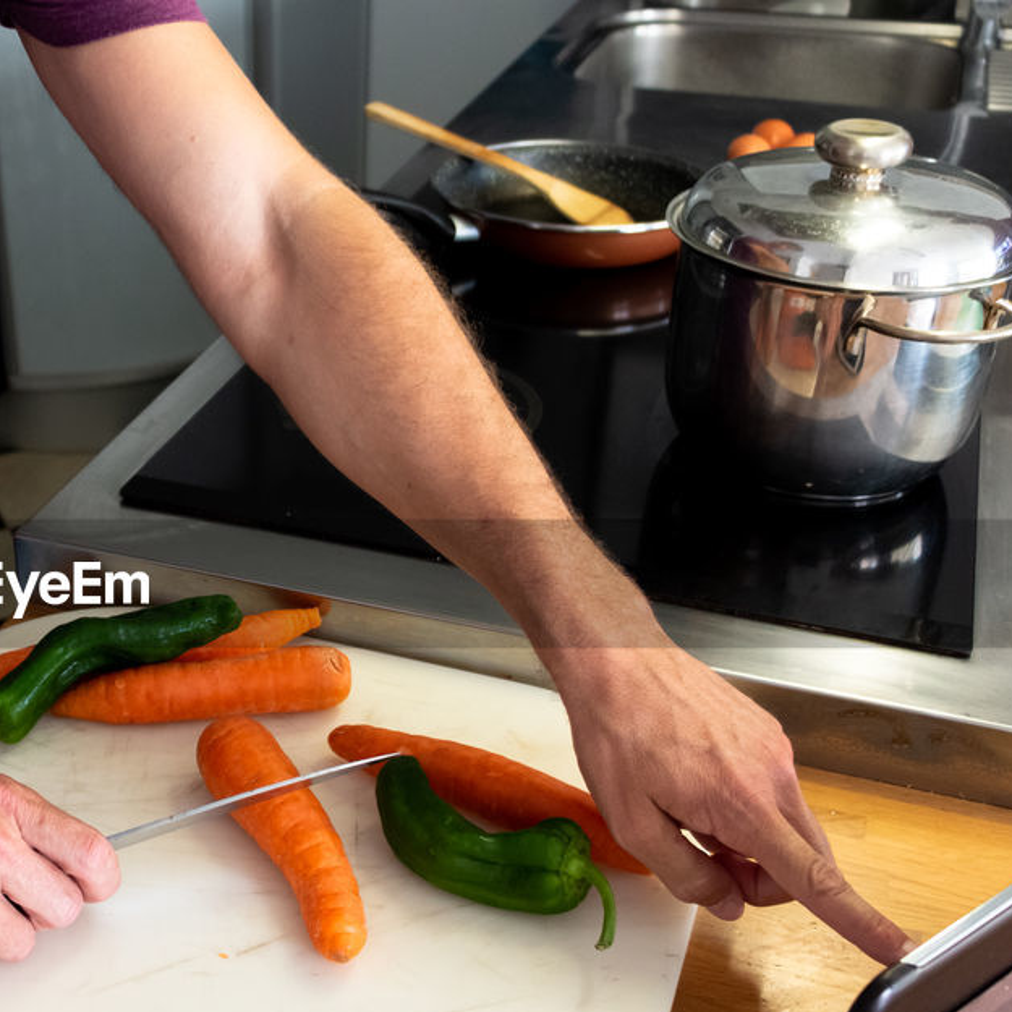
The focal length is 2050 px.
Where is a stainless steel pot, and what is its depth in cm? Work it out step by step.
Position in the image: (842, 310)
Edge pixels: (742, 467), (933, 164)
Size in pixels = sqrt((933 - 742)**2 + (467 - 164)**2) = 358 px
True size ~ 20.0 cm
Distance from the camera = focal length * true size / size in pixels = 2050 * 20.0 / 358 = 114.5 cm
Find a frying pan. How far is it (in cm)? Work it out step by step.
Position in the image: (548, 227)
Edge pixels: (431, 187), (687, 190)
Size in pixels = sqrt((687 - 431)**2 + (190 - 187)**2) = 256 px
True size ~ 20.2 cm
Distance from the camera = focal length * true size / size in pixels = 2050 * 20.2 / 256 = 161.8 cm
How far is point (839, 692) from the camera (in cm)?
107.5
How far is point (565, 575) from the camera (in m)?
1.044
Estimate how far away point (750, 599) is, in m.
1.148
